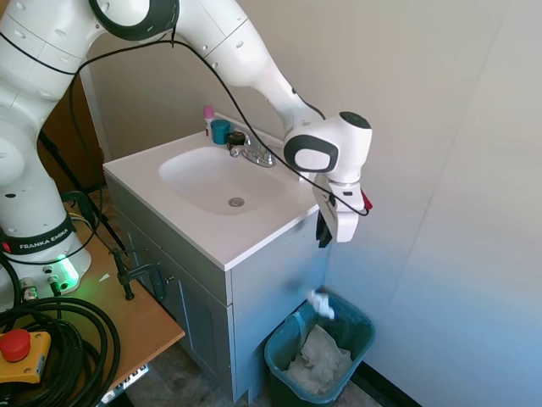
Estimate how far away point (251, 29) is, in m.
0.543
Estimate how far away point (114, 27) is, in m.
0.454
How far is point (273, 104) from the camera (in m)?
0.714
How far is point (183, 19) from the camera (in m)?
0.512
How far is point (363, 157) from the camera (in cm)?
67.5
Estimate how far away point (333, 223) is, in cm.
73.3
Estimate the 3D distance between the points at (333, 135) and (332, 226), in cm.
20.6
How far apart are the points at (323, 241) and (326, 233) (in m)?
0.031
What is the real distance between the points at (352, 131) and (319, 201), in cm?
22.9
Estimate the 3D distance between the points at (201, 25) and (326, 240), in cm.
54.2
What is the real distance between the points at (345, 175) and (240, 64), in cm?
30.4
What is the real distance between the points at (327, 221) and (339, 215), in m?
0.077
